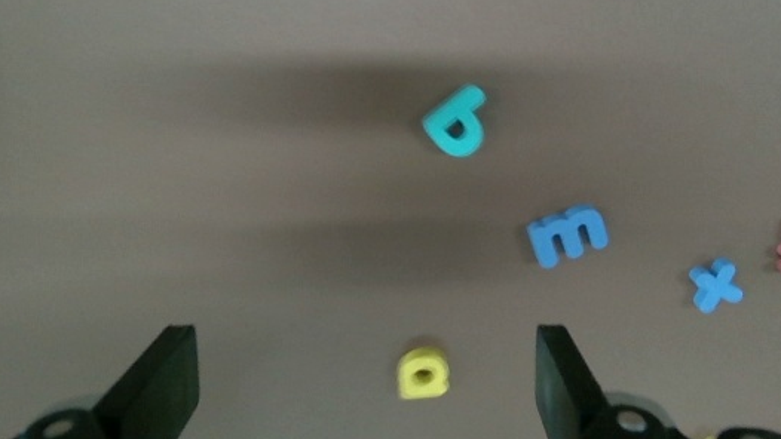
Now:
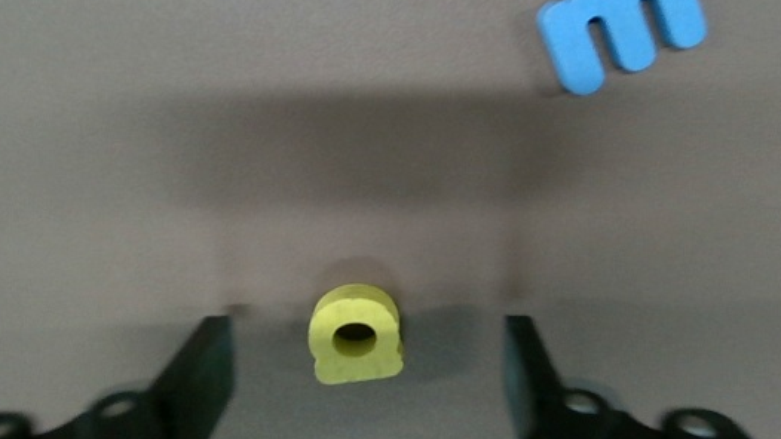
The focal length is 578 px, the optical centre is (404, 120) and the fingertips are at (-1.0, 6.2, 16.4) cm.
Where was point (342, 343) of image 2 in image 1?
[415, 378]
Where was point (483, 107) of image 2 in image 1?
[496, 268]
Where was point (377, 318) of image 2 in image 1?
[434, 367]
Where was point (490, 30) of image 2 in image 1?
[503, 232]
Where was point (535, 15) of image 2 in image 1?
[526, 228]
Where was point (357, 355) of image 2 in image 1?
[423, 384]
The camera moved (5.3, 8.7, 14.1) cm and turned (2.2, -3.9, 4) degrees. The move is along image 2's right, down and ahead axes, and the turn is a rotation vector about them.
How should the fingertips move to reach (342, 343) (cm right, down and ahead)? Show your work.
Same point in image 1: (415, 378)
Lens distortion: small
Without the rotation = (415, 378) rotated by (-2.2, 3.9, -4) degrees = (474, 404)
Disparity in x = 474 - 342 = 132 px
Pixels from centre = 474 - 404 = 70 px
Depth = (focal length * move right - pixels from centre * move ahead) / disparity = (578 * 5.3 - 70 * 14.1) / 132 = (3063.4 - 987) / 132 = 2076.4 / 132 = 15.7 cm
Right of the camera = (x - centre x) * depth / focal length = (342 - 404) * 15.7 / 578 = -1.7 cm
Down from the camera = (y - centre y) * depth / focal length = (343 - 120) * 15.7 / 578 = 6.1 cm
From the fingertips = (right, down, depth) - fingertips = (-1.7, 6.1, 15.7) - (-1.0, 6.2, 16.4) = (-0.7, -0.1, -0.7) cm
Between the fingers? yes
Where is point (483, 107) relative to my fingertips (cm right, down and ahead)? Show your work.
Same point in image 1: (496, 268)
Lens distortion: small
Without the rotation = (496, 268) rotated by (-2.2, 3.9, -4) degrees = (549, 286)
Disparity in y = 286 - 107 = 179 px
Pixels from centre = 286 - 120 = 166 px
Depth = (focal length * move down - pixels from centre * move ahead) / disparity = (578 * 8.7 - 166 * 14.1) / 179 = (5028.6 - 2340.6) / 179 = 2688 / 179 = 15.0 cm
Right of the camera = (x - centre x) * depth / focal length = (483 - 404) * 15.0 / 578 = 2.1 cm
Down from the camera = (y - centre y) * depth / focal length = (107 - 120) * 15.0 / 578 = -0.3 cm
From the fingertips = (right, down, depth) - fingertips = (2.1, -0.3, 15.0) - (-1.0, 6.2, 16.4) = (3.1, -6.5, -1.4) cm
Between the fingers? no
